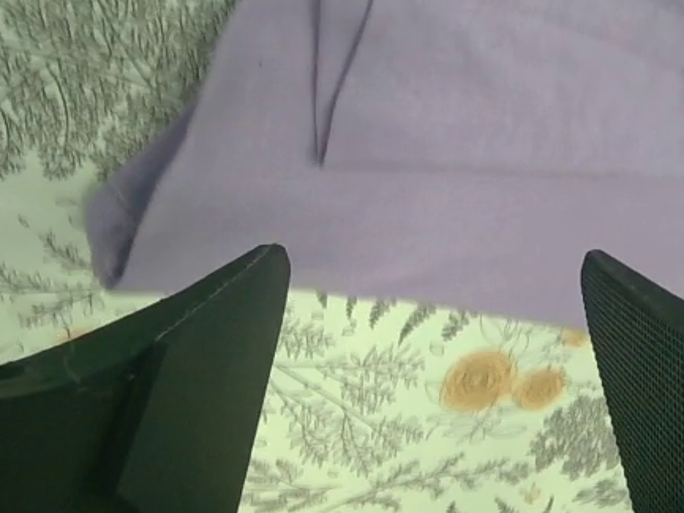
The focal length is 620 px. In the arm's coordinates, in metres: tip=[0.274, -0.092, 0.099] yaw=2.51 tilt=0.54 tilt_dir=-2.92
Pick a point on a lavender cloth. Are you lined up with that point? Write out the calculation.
Lavender cloth: at (536, 32)
Going straight down, the gripper lands at: (342, 133)
Offset right in the image ≈ 0.074 m
Offset up in the image ≈ 0.031 m
Image right, in the arm's axes = (cos(yaw), sin(yaw)) = (cos(2.51), sin(2.51)) = (-0.807, 0.590)
Image up, in the arm's axes = (-sin(yaw), cos(yaw)) = (-0.590, -0.807)
Move = offset right · image right + offset up · image up = 0.074 · (-0.807, 0.590) + 0.031 · (-0.590, -0.807) = (-0.078, 0.019) m
New position = tip + move = (0.274, -0.092) + (-0.078, 0.019) = (0.196, -0.073) m
Length of the move = √((-0.078)² + 0.019²) = 0.080 m
Lined up (within 0.02 m)? 0.080 ≥ 0.02, so no
